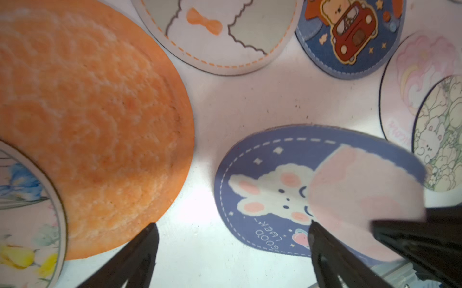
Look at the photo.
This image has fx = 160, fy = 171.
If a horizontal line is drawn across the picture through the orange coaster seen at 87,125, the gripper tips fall below it.
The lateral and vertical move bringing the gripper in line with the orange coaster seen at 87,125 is 12.7cm to the left and 3.6cm up.
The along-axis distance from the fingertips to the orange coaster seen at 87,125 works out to 7.1cm.
